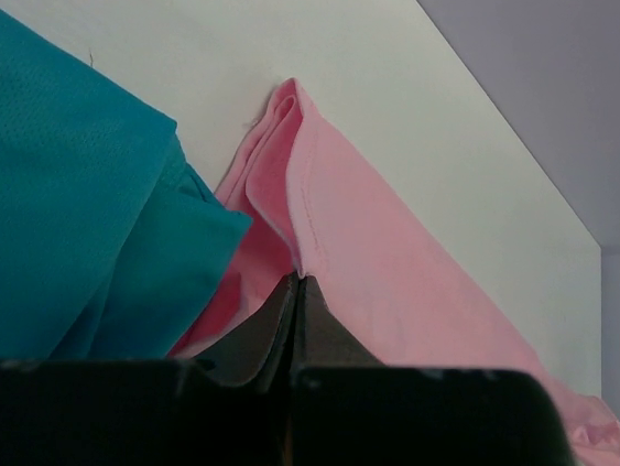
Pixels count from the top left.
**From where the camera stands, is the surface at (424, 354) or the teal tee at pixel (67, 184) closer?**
the teal tee at pixel (67, 184)

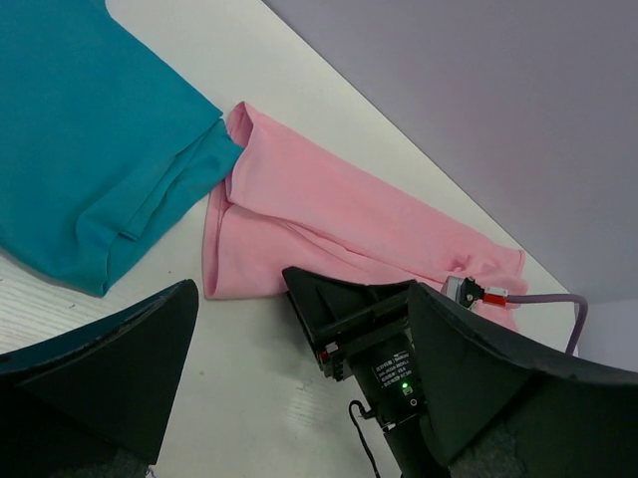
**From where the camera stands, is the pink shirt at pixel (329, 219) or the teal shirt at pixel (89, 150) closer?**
the teal shirt

